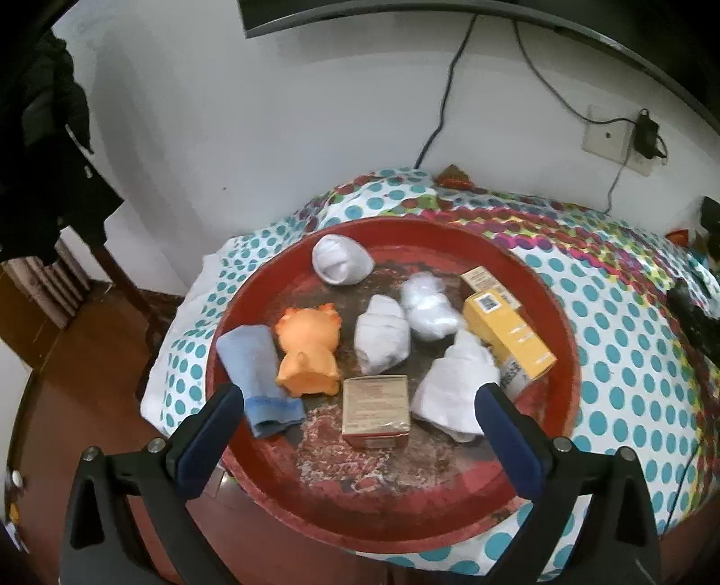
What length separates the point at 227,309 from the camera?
255 mm

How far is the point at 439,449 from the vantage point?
0.19 meters

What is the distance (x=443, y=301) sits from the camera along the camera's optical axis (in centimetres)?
22.9

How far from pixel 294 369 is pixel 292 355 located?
13 mm

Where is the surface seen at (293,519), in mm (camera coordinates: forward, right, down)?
(132, -41, 134)

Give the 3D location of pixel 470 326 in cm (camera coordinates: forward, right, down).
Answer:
(21.8, 9.3, 1.8)

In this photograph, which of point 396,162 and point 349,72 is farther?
point 396,162

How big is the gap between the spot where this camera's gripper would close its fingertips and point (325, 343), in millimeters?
97

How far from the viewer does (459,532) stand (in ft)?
0.38

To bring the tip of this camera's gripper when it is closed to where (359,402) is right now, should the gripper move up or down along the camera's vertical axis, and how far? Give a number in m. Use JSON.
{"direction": "down", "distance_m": 0.030}

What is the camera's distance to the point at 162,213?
2.264 feet

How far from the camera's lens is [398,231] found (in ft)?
1.07

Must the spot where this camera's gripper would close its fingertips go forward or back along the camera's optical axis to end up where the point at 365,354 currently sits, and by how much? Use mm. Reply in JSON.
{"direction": "forward", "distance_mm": 85}

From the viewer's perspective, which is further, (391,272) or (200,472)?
(391,272)

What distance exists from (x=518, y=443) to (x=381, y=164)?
19.15 inches

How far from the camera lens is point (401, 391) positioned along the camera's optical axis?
0.585 feet

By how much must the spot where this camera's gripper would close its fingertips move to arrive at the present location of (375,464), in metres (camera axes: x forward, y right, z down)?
(0.056, 0.013, 0.086)

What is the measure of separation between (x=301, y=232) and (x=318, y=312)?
0.27 metres

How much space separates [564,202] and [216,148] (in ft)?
2.36

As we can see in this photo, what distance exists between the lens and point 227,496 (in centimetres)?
66.1

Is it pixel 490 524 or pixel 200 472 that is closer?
pixel 200 472

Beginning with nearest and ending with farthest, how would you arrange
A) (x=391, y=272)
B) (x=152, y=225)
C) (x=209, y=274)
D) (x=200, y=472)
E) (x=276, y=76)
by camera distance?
(x=200, y=472) → (x=391, y=272) → (x=276, y=76) → (x=209, y=274) → (x=152, y=225)

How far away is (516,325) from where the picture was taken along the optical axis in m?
0.19

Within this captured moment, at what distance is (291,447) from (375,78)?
49.6 cm

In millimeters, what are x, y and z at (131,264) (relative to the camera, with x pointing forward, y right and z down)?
(1030, -1134, -204)

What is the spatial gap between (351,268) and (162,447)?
242 mm

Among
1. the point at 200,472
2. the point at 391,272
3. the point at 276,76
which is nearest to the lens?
the point at 200,472
